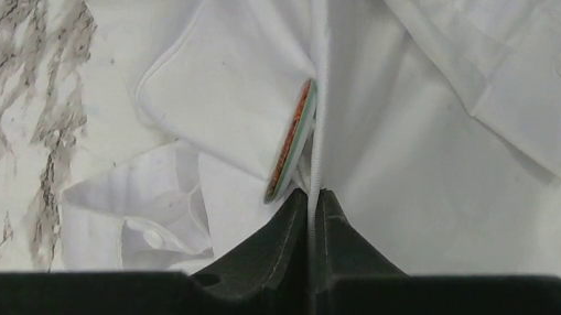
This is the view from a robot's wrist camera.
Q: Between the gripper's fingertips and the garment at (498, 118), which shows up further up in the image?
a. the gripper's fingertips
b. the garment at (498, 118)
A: b. the garment at (498, 118)
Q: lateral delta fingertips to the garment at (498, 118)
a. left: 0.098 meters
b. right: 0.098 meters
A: b. right: 0.098 meters
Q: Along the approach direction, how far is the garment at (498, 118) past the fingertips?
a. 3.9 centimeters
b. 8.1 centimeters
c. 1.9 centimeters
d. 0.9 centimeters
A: b. 8.1 centimeters
